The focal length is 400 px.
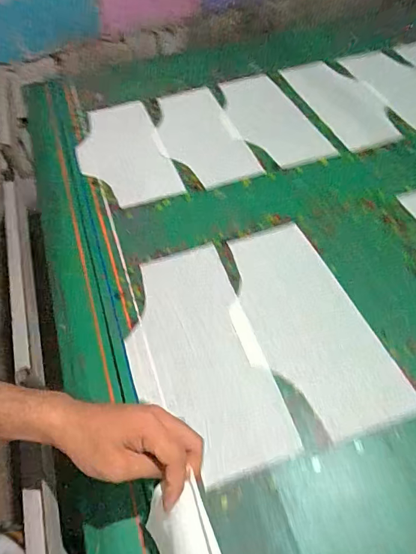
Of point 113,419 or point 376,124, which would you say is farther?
point 376,124

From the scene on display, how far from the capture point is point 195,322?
595 mm

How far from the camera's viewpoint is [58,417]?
0.362m

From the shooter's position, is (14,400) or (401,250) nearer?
(14,400)

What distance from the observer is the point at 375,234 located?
0.696 meters

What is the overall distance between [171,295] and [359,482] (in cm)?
34.8

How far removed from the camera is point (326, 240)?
69.8 centimetres

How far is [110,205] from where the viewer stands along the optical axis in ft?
2.455

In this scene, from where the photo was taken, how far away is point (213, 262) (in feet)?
2.104

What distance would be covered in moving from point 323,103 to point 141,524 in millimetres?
1222

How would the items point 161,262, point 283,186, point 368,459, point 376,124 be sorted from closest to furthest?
1. point 368,459
2. point 161,262
3. point 283,186
4. point 376,124

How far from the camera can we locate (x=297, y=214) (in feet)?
2.382

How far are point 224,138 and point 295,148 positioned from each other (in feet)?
0.607

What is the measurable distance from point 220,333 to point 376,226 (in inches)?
13.65

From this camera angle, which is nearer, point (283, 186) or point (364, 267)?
point (364, 267)

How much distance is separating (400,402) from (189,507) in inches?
11.71

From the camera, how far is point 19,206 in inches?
34.05

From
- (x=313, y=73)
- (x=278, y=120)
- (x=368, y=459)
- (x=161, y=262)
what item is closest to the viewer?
(x=368, y=459)

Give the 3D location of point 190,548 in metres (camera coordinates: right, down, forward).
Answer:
(-0.016, 0.243, 0.356)

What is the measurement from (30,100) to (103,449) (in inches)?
34.34

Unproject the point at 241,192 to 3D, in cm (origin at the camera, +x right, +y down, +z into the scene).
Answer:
(6.4, -15.9, 74.9)

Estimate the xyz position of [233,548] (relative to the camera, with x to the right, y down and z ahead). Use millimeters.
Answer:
(27, 285, 419)

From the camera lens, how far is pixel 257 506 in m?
0.445
